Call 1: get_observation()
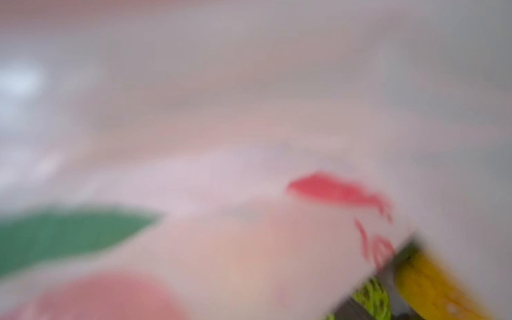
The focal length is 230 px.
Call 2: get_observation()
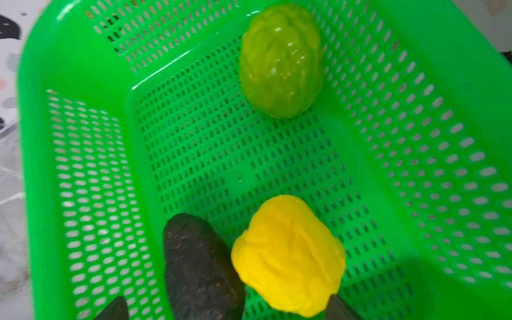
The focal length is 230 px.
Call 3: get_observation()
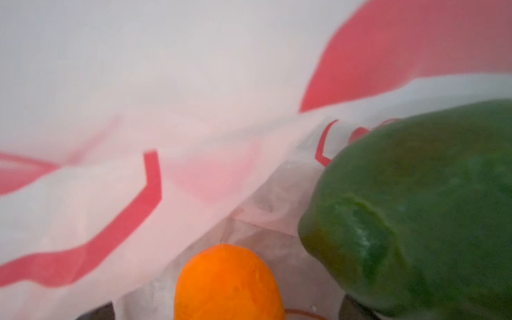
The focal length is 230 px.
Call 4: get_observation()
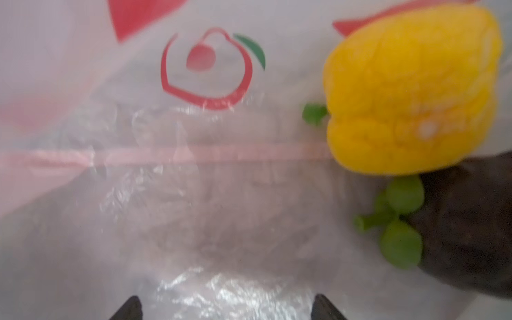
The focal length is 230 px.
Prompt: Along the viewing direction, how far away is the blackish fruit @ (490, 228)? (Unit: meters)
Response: 0.094 m

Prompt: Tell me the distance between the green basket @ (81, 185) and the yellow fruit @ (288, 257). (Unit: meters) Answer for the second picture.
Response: 0.166 m

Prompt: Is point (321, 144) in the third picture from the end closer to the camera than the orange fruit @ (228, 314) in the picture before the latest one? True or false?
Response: False

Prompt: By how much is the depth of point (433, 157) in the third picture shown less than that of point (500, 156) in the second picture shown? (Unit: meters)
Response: 0.038 m

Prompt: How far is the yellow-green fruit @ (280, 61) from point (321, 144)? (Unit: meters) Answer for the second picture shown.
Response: 0.078 m

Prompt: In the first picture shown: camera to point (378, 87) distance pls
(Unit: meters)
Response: 0.262 m

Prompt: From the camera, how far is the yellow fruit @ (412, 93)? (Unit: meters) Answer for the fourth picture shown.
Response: 0.089 m

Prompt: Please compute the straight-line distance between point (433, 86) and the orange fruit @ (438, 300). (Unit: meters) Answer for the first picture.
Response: 0.182 m

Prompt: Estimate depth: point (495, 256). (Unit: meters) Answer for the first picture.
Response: 0.218 m

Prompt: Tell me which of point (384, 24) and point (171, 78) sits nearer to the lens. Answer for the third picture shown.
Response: Point (384, 24)

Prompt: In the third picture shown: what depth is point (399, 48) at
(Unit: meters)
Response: 0.142 m

